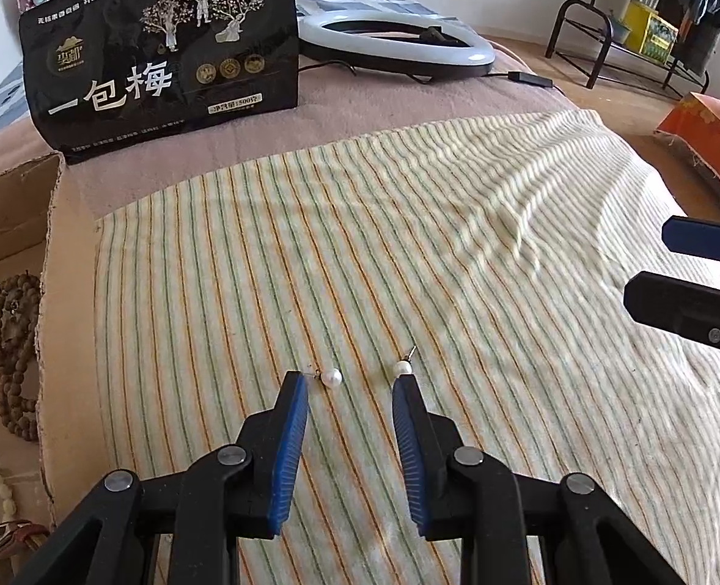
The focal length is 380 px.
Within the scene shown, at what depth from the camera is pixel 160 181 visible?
236 millimetres

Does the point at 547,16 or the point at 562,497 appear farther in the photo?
the point at 547,16

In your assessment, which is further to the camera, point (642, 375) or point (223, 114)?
point (223, 114)

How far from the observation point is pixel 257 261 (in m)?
0.20

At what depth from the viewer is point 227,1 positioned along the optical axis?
0.22 metres

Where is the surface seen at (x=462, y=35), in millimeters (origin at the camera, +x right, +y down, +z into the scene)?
(147, -357, 422)

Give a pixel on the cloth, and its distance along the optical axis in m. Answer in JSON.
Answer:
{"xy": [468, 246], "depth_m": 0.222}

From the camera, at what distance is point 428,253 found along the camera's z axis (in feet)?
0.70

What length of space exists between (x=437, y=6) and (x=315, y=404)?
186.9 cm

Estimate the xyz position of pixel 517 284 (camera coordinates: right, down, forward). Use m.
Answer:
(0.092, -0.005, 0.207)

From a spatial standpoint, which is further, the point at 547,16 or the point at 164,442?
the point at 547,16

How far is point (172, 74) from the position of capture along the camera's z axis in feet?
0.77

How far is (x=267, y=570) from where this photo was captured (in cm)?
11.8

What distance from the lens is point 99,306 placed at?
0.571 ft

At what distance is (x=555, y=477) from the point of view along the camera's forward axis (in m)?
0.15

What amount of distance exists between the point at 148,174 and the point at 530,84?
447 millimetres

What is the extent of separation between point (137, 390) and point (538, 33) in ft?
7.61

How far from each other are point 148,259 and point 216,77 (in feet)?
0.53
